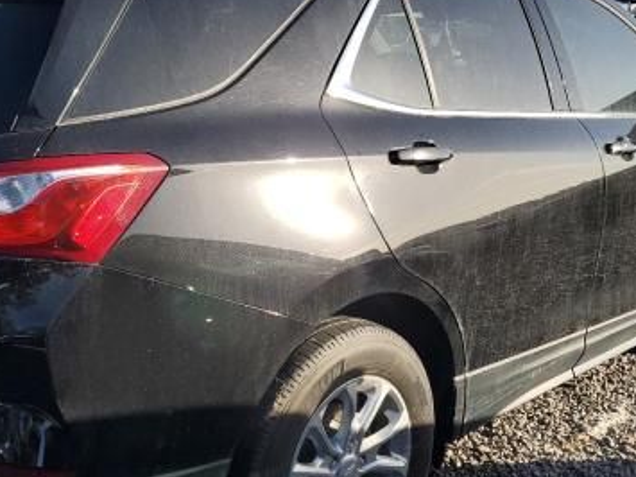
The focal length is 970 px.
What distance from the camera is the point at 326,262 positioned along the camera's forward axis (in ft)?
8.09

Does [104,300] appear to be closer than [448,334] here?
Yes

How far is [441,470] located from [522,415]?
2.11 ft

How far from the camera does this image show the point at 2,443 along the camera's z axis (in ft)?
6.83

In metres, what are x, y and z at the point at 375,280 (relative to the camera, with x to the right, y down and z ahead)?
(0.15, 0.11, 2.61)

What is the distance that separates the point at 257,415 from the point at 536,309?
1.28 m

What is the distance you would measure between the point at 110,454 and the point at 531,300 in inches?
64.6

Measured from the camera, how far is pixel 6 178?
6.69ft

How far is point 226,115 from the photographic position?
2.39 meters

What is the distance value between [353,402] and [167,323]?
2.32ft

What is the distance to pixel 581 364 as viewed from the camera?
365 centimetres

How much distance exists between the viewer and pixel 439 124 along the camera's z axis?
2934 millimetres

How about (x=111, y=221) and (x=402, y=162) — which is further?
(x=402, y=162)

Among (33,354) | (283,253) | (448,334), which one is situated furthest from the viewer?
(448,334)

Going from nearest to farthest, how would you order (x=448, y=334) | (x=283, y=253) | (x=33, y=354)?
(x=33, y=354) → (x=283, y=253) → (x=448, y=334)

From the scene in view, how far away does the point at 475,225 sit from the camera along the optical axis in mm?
2949

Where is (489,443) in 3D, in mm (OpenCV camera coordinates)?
(665, 795, 3782)

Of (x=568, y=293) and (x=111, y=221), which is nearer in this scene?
(x=111, y=221)

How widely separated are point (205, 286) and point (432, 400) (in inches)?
40.6

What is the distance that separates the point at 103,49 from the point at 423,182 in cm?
101

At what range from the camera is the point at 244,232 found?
2300mm

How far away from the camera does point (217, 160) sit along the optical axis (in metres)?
2.30

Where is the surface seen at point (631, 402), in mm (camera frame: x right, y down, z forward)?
(1334, 699, 4191)
